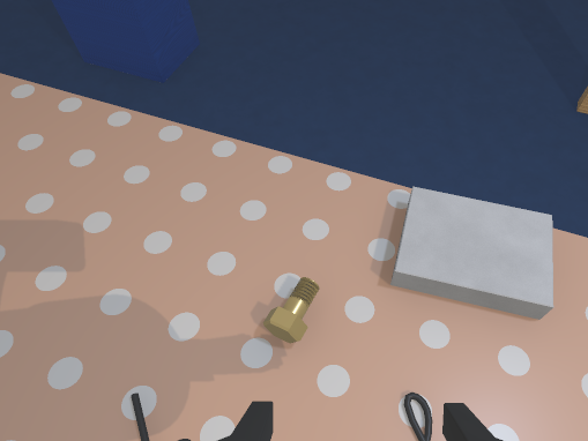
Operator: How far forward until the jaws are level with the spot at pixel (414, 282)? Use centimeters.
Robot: 14.8cm
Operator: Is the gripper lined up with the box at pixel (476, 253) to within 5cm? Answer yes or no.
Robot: No
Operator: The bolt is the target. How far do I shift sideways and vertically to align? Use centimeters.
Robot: 3.6cm left / 1.3cm up
